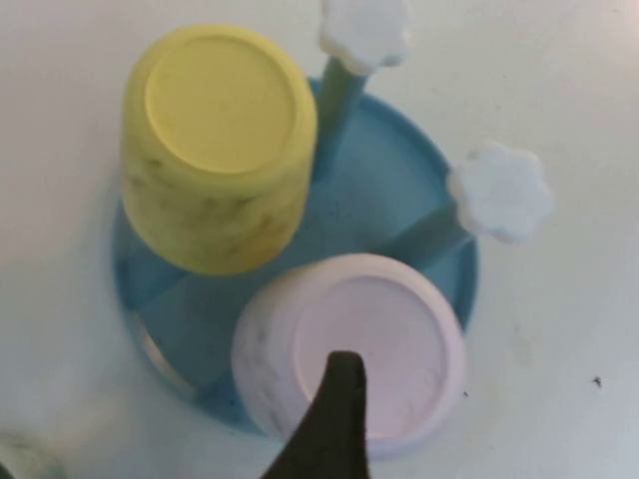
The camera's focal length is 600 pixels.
deeper of the surface at [360, 151] and the surface at [187, 455]	The surface at [360, 151]
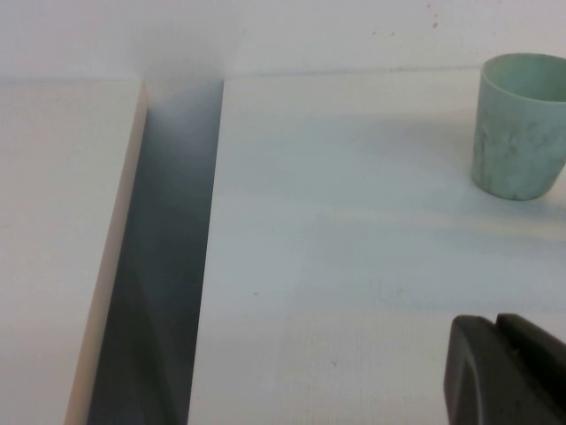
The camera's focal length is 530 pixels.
deeper of the surface at [495, 247] and the surface at [422, 127]	The surface at [422, 127]
